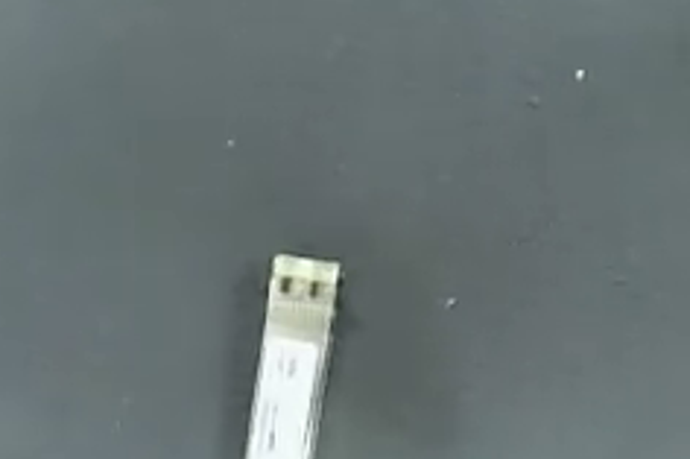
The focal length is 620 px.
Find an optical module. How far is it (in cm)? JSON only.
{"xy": [290, 390], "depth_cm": 12.6}
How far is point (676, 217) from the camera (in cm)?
12.9
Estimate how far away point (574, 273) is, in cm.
13.0
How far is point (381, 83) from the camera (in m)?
0.14
